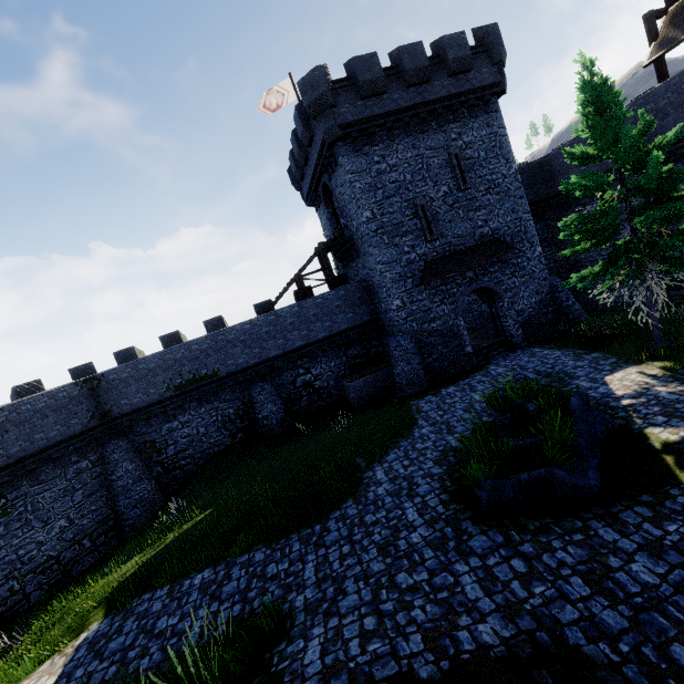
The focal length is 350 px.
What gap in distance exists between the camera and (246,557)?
389 inches

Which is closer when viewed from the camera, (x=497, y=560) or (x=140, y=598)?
(x=497, y=560)

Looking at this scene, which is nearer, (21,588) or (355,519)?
(355,519)

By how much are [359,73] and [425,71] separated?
11.8ft

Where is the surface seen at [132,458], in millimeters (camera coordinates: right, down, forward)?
(-11544, 6407, 19514)

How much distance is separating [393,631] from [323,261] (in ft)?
64.7

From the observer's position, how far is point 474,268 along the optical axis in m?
20.1

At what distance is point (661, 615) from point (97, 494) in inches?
892

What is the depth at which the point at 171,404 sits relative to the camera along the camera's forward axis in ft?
67.4

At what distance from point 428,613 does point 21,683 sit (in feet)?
33.1

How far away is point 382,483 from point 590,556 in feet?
18.9

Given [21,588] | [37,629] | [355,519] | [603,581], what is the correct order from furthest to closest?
[21,588] → [37,629] → [355,519] → [603,581]

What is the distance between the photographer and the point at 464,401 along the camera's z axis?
15.3 meters

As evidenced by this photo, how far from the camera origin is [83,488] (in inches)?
724

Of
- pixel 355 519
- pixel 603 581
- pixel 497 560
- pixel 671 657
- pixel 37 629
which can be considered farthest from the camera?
pixel 37 629

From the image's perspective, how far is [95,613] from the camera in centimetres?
1002

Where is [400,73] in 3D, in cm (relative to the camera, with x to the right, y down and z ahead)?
(300, -1387, 1819)

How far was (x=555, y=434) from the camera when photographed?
795cm

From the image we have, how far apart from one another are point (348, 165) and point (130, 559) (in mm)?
20067

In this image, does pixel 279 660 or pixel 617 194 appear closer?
pixel 279 660

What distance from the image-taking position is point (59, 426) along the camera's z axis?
1774 cm

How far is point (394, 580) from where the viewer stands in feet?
22.2

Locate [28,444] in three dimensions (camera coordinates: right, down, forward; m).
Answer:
(-14.79, 4.81, 16.70)
